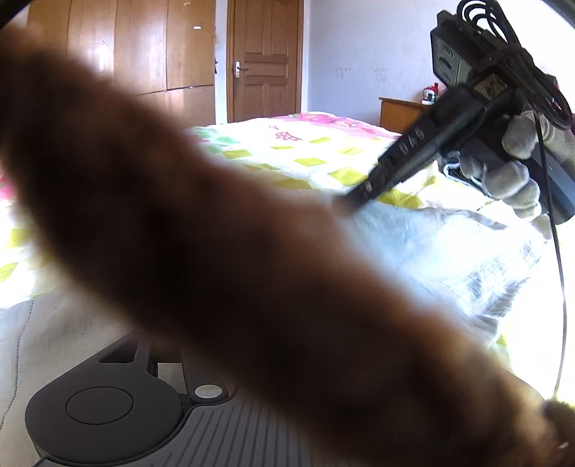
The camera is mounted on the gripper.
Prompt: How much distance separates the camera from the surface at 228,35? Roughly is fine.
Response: About 2.0 meters.

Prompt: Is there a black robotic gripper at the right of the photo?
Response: Yes, there is

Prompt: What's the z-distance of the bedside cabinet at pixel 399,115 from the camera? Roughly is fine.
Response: About 1.4 meters.

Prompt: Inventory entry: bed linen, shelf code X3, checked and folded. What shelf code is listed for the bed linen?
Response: Shelf code X3

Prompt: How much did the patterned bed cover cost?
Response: The photo can't tell

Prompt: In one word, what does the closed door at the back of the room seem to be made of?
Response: Wood

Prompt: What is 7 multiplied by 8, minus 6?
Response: Seven times eight minus six is 50.

